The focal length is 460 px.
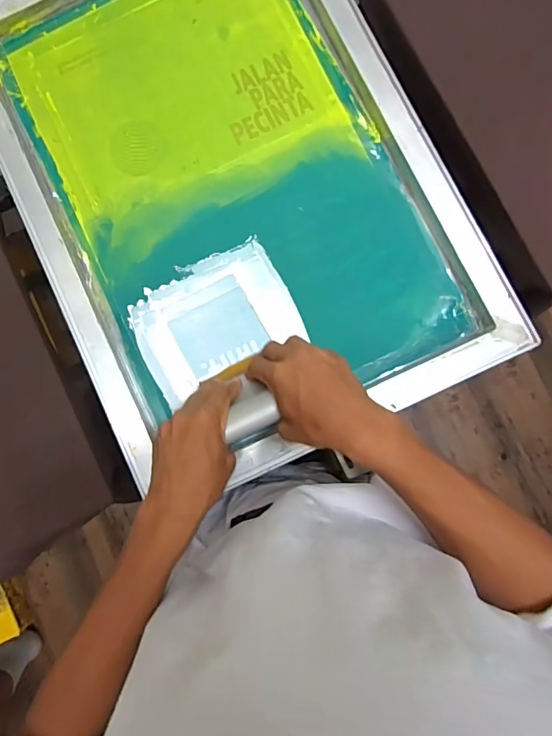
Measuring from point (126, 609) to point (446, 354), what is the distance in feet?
1.360

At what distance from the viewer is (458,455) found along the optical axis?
1420 mm

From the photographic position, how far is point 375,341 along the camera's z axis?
0.566 metres

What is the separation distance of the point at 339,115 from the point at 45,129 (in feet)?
1.212

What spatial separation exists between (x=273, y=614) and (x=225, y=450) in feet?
0.537

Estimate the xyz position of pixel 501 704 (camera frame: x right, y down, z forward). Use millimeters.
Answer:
(90, 136, 213)

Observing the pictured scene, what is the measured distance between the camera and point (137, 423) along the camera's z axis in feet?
1.692

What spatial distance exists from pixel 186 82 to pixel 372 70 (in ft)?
0.738

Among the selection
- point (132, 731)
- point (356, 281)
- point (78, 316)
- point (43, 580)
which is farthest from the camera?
point (43, 580)

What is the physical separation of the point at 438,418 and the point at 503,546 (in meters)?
1.092

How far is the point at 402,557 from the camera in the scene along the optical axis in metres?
0.350

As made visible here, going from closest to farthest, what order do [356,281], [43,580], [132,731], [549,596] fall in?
1. [132,731]
2. [549,596]
3. [356,281]
4. [43,580]

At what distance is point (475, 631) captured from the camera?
25.5cm

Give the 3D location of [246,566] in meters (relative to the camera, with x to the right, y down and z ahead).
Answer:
(-0.023, 0.140, 0.341)

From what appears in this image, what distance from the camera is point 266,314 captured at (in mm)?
547

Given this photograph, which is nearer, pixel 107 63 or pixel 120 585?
pixel 120 585

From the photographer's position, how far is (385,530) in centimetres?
41.7

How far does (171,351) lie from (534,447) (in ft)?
4.201

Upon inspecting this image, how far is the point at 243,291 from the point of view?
1.785ft

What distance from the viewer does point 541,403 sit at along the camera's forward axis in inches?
57.64

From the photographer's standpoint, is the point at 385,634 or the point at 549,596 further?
the point at 549,596

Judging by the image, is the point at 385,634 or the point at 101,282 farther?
the point at 101,282

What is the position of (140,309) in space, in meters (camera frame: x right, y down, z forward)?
(-0.165, -0.072, 0.540)
